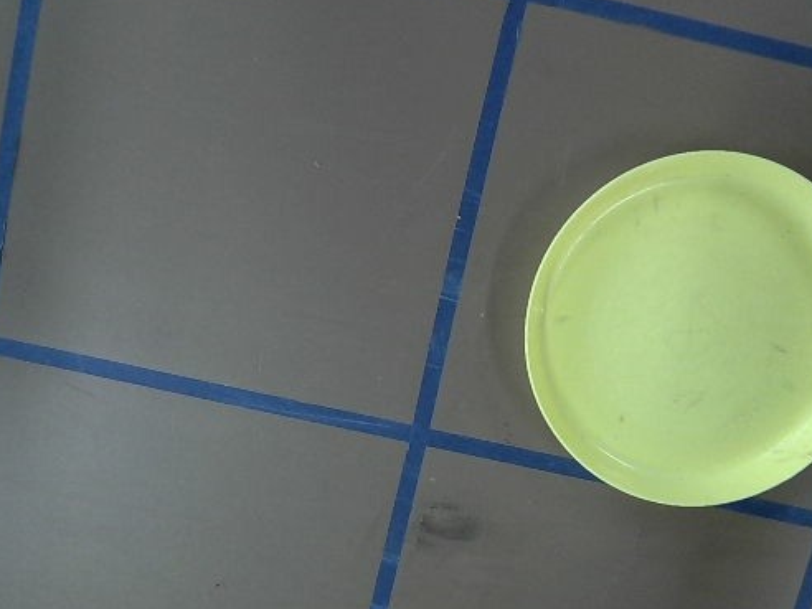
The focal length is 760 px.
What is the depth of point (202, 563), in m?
0.43
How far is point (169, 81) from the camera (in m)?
0.39
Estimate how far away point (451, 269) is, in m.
0.41
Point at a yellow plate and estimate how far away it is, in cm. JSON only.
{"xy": [703, 304], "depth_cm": 40.6}
